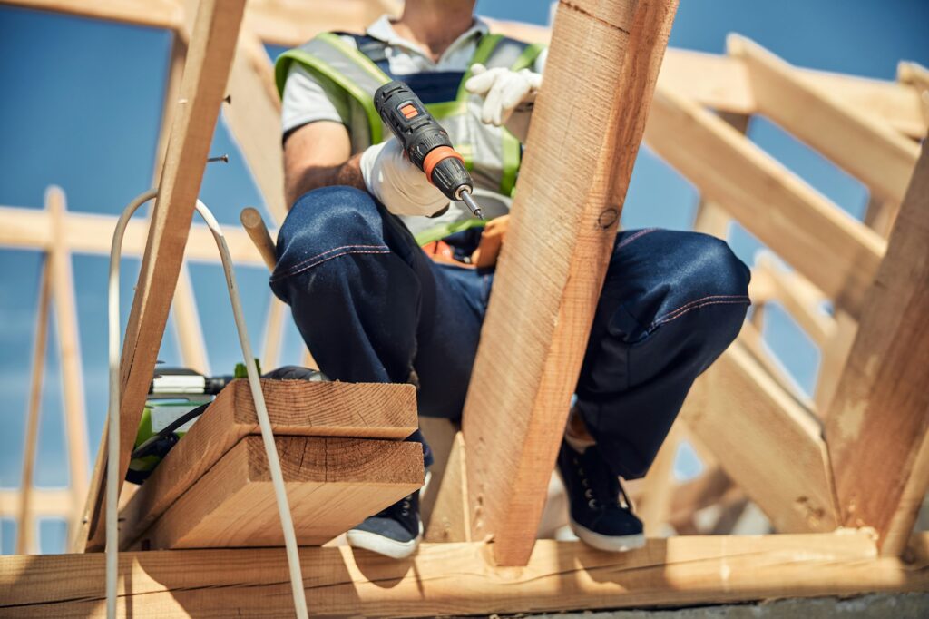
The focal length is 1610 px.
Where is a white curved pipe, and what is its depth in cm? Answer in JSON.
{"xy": [264, 416], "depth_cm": 188.5}
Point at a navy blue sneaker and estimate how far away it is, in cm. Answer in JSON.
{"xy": [598, 502], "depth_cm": 242.6}
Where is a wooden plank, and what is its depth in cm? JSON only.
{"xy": [68, 350], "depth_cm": 494.0}
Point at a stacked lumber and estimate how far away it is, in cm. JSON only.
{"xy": [312, 463], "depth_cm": 195.4}
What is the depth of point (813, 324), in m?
5.520
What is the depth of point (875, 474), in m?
2.577
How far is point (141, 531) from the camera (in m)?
2.279
